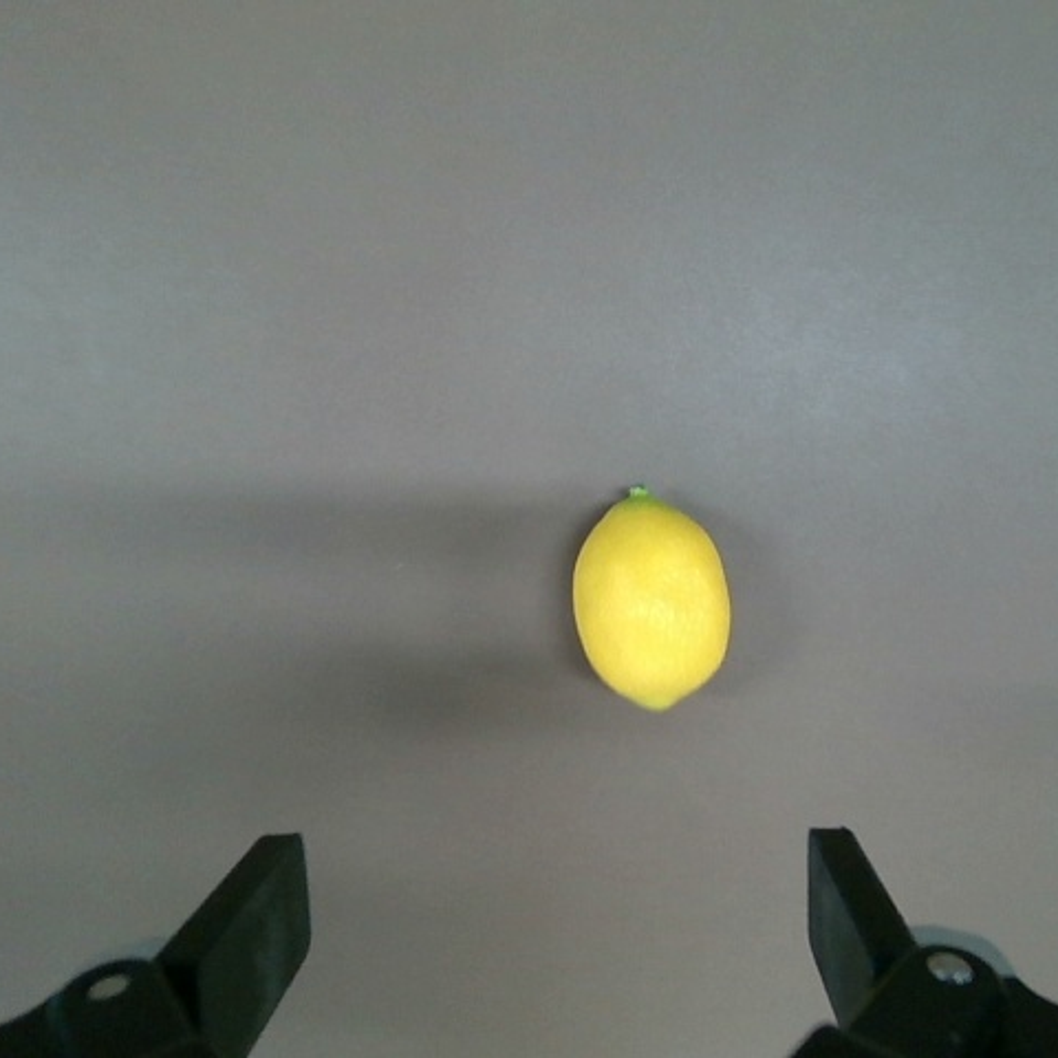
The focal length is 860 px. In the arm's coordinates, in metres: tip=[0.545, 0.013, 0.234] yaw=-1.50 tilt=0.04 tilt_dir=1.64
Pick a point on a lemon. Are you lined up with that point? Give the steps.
Lemon: pixel (651, 607)
Going straight down, the gripper lands at: (604, 624)
Error right in the picture ~ 0.019 m
Error up in the picture ~ 0.009 m
Picture right, in the arm's axes = (cos(yaw), sin(yaw)) = (cos(-1.50), sin(-1.50)) = (0.071, -0.997)
Picture up, in the arm's axes = (-sin(yaw), cos(yaw)) = (0.997, 0.071)
Move = error right * picture right + error up * picture up = 0.019 * (0.071, -0.997) + 0.009 * (0.997, 0.071) = (0.010, -0.018) m
Goal = tip + move = (0.545, 0.013) + (0.010, -0.018) = (0.555, -0.005) m
Length of the move = sqrt(0.010**2 + (-0.018)**2) = 0.021 m
Lined up (within 0.02 m)? 0.021 >= 0.02, so no
